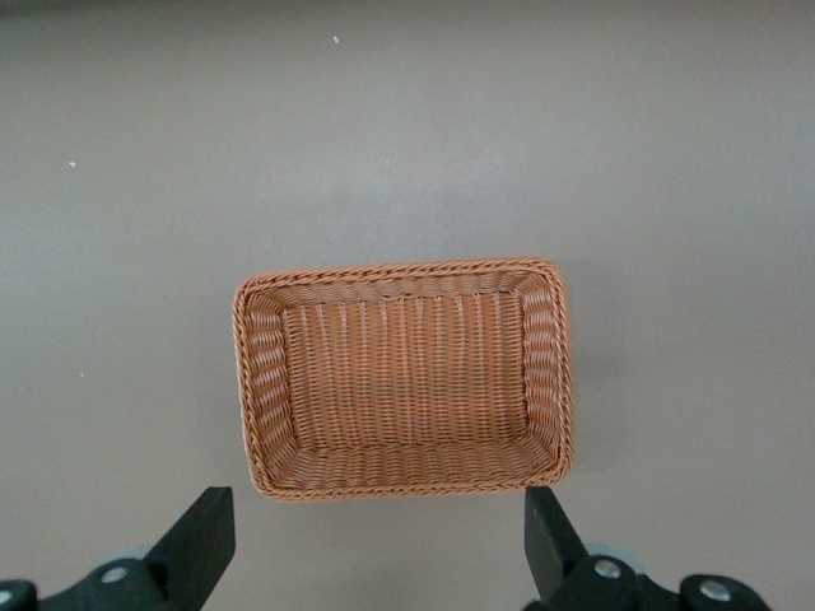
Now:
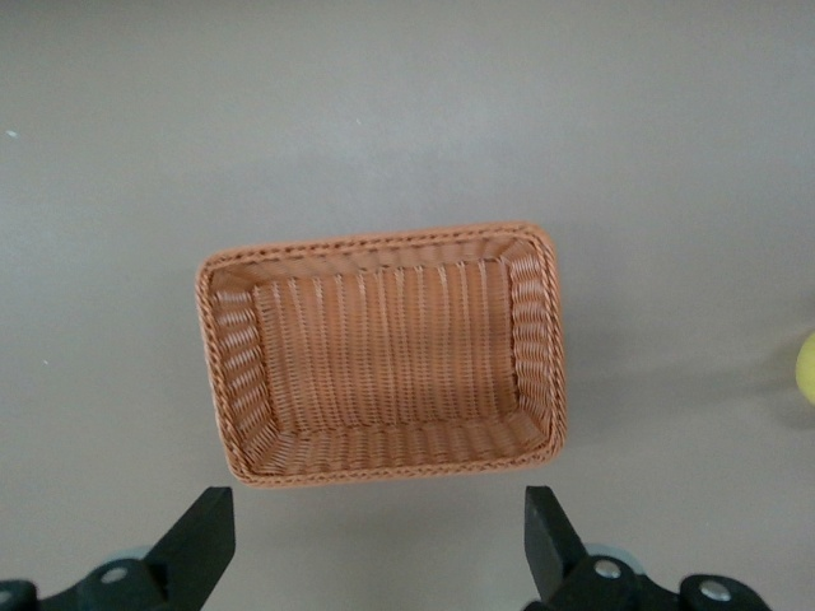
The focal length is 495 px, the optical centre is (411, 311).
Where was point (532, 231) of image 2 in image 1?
[545, 265]
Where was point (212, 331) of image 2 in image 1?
[244, 349]
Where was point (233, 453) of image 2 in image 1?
[256, 466]
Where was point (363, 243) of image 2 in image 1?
[389, 272]
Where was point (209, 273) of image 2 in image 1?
[246, 294]
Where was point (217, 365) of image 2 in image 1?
[247, 381]
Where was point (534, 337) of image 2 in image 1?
[544, 365]
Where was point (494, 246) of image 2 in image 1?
[509, 279]
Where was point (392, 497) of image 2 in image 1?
[405, 516]
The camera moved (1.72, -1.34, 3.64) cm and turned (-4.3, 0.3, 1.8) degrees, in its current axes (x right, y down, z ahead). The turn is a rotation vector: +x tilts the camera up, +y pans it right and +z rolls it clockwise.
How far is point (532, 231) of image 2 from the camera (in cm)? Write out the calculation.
In image 1: (545, 265)
Lens distortion: small
Without the rotation = (545, 265) rotated by (4.3, -0.3, -1.8) degrees = (541, 223)
Disparity in x = 541 - 532 = 9 px, too small to triangulate
Depth ≈ 45.4 cm
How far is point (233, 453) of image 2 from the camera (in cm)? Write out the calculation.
In image 1: (256, 466)
Lens distortion: small
Without the rotation = (256, 466) rotated by (4.3, -0.3, -1.8) degrees = (261, 431)
Disparity in x = 261 - 233 = 28 px
Pixels from centre = 261 - 411 = -150 px
Depth = (focal length · move right - pixels from centre · move ahead) / disparity = (495 · 1.72 - (-150) · 3.64) / 28 = (851.4 - (-546)) / 28 = 1397.4 / 28 = 49.9 cm
